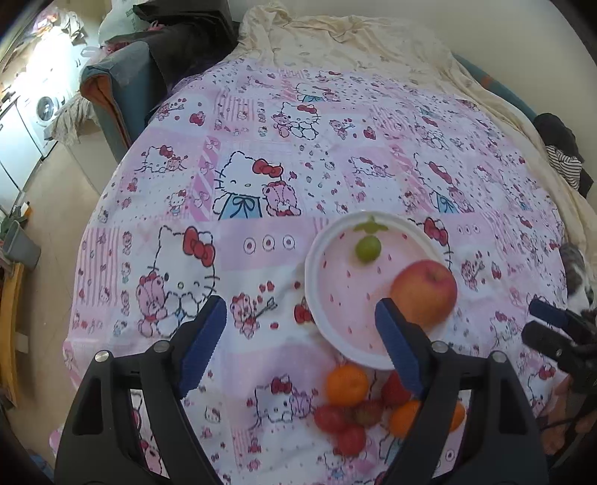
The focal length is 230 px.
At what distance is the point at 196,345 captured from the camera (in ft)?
0.246

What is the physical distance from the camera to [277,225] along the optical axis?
269mm

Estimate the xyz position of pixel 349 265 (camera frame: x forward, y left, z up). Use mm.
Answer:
(277, -60, -33)

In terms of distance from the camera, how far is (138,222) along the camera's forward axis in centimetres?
23.0

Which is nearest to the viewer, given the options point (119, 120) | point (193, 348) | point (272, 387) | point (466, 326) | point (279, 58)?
point (193, 348)

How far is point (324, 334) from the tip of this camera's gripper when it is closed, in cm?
9.9

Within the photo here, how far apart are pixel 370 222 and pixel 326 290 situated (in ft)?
0.361

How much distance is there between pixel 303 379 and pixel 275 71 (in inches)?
29.88

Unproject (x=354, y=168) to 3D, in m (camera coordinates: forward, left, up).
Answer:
(0.348, -0.087, 0.113)

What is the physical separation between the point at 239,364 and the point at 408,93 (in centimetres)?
82.1

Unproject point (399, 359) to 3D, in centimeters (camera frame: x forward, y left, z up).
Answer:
(7.8, -4.1, -4.9)

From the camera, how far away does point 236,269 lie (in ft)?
0.802

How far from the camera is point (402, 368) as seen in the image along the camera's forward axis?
0.242 ft

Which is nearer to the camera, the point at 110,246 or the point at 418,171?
the point at 110,246

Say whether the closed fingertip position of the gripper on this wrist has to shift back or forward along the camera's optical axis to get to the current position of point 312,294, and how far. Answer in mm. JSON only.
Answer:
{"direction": "forward", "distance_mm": 99}

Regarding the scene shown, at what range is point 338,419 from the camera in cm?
16.1

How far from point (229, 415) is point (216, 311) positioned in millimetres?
145

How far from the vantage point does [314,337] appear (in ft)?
0.715

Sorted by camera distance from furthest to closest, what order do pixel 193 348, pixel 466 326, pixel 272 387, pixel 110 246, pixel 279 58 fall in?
pixel 279 58 > pixel 466 326 > pixel 110 246 > pixel 272 387 > pixel 193 348

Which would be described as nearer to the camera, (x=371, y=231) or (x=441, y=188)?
(x=371, y=231)

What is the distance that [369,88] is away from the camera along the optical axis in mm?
536

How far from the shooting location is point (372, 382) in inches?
8.12

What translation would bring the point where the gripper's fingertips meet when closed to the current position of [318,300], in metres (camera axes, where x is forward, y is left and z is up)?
(0.102, -0.019, -0.029)

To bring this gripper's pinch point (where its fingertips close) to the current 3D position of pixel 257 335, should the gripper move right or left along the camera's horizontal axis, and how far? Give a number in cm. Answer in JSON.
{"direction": "left", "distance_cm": 4.3}

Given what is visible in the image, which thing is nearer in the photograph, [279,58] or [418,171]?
[418,171]

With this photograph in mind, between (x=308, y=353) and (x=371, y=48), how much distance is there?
1.315 metres

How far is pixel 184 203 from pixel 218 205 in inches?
1.72
